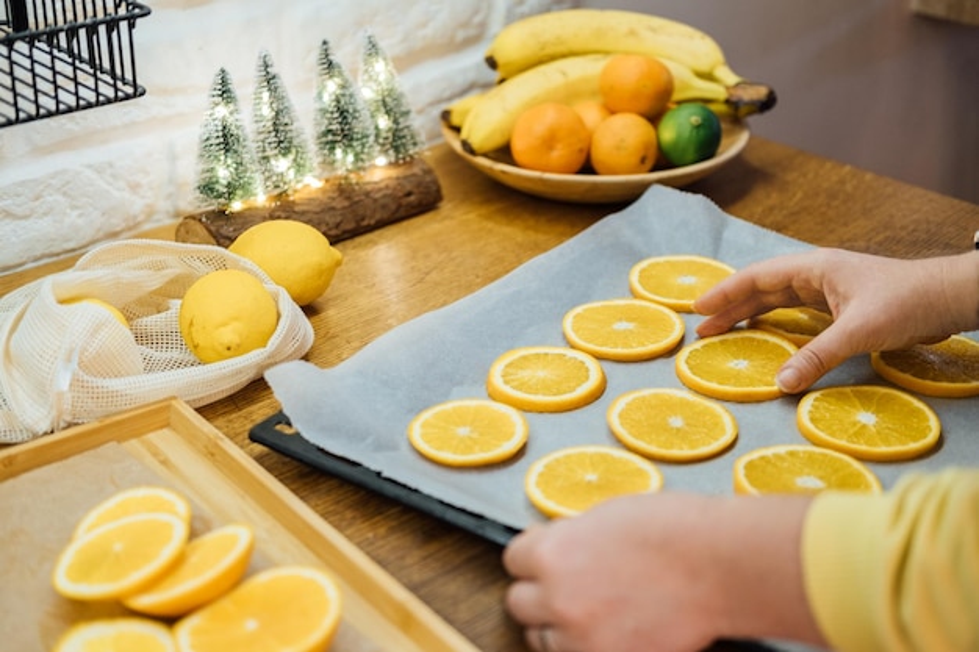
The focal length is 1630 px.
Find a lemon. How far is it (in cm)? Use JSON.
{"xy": [291, 257], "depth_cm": 99.1}
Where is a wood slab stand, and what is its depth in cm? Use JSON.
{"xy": [329, 207], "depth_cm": 108.1}
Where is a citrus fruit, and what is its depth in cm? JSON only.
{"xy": [868, 422], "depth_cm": 91.0}
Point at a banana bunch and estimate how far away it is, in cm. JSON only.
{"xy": [580, 63], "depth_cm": 118.7}
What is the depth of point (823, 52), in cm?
158.8
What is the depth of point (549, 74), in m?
1.177
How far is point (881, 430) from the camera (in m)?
0.903
